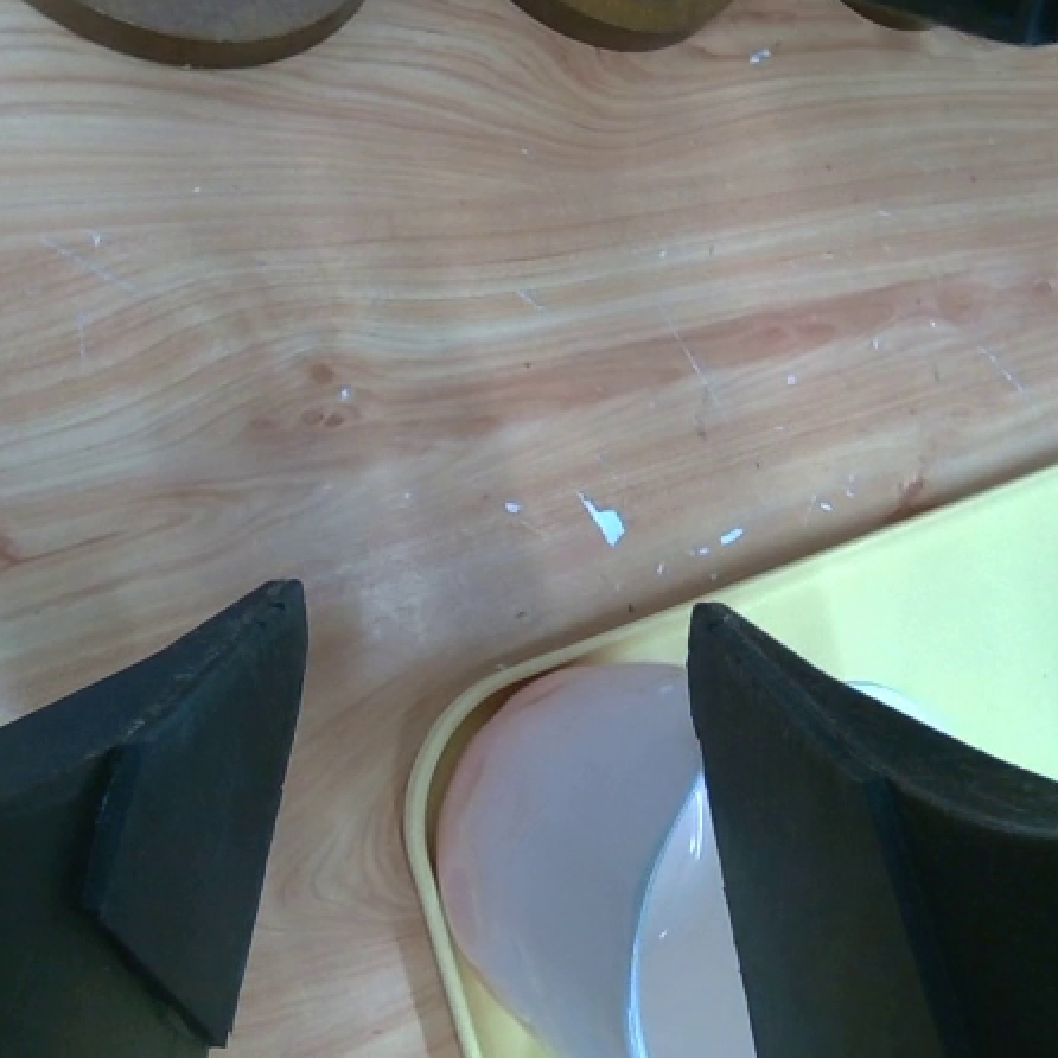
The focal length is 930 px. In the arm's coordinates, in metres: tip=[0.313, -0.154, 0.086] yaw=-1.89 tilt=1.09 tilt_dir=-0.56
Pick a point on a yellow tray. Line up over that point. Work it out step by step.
Yellow tray: pixel (1023, 608)
Spot straight below the gripper: (361, 621)
Offset right in the picture ≈ 0.232 m
Offset up in the picture ≈ 0.011 m
Picture right, in the arm's axes = (cos(yaw), sin(yaw)) = (cos(-1.89), sin(-1.89)) = (-0.314, -0.949)
Picture up, in the arm's axes = (-sin(yaw), cos(yaw)) = (0.949, -0.314)
Move = offset right × picture right + offset up × picture up = 0.232 × (-0.314, -0.949) + 0.011 × (0.949, -0.314) = (-0.062, -0.224) m
Target = tip + move = (0.313, -0.154) + (-0.062, -0.224) = (0.251, -0.378) m
Length of the move = √((-0.062)² + (-0.224)²) = 0.232 m
Lined up already (within 0.02 m)? 0.232 ≥ 0.02, so no
